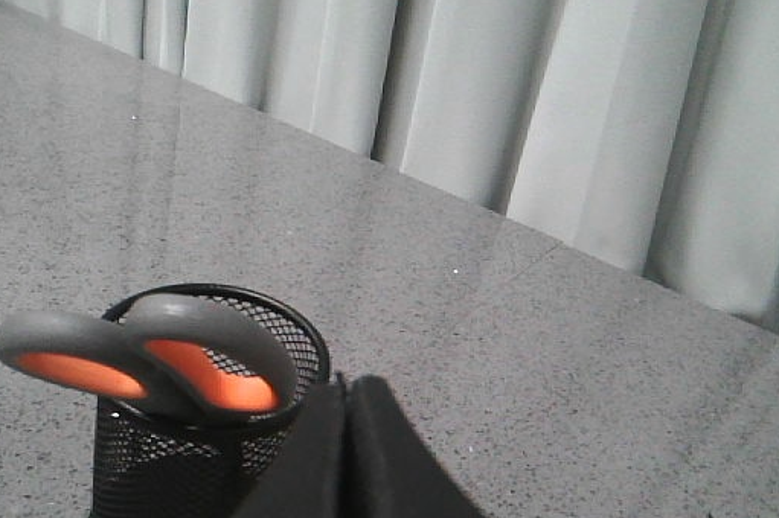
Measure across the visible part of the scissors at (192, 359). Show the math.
Actual span ≈ 7.7 cm
Edge pixels: (8, 317), (295, 383)
Apparent span = √((295 - 8)² + (383 - 317)²) = 294 px
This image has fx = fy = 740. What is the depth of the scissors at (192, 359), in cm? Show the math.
Distance = focal length × actual span / apparent span = 740 × 7.7 / 294 = 19.4 cm
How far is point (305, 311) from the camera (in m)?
0.487
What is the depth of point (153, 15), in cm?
88.5
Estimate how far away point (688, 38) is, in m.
0.591
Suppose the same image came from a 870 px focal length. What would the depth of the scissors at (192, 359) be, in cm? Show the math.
Distance = focal length × actual span / apparent span = 870 × 7.7 / 294 = 22.8 cm
